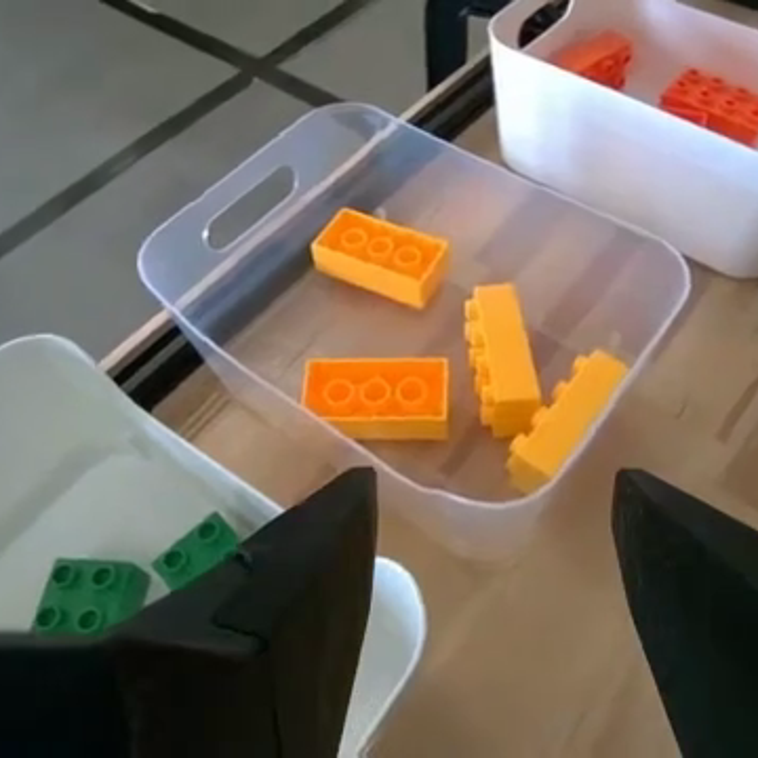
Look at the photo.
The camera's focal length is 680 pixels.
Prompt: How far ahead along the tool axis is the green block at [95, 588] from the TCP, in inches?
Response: 4.9 inches

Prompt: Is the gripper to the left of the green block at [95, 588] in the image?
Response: no

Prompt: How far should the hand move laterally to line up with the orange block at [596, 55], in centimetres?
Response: right by 8.3 centimetres

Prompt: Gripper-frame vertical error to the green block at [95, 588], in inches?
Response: down by 4.3 inches

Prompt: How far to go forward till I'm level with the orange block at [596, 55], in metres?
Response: 0.373 metres

